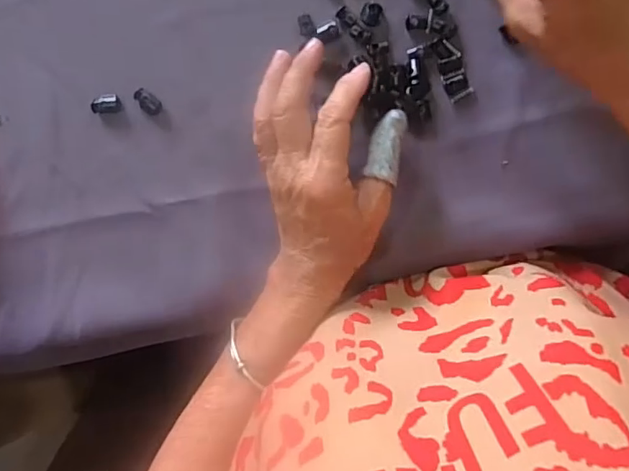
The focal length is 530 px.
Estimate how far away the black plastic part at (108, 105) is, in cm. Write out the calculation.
Edges: (90, 105), (122, 103)
Real size ~ 2.4 cm
Size in pixels = sqrt((122 - 90)**2 + (105 - 103)**2) = 32 px
Depth = focal length * real size / size in pixels = 530 * 2.4 / 32 = 39.8 cm
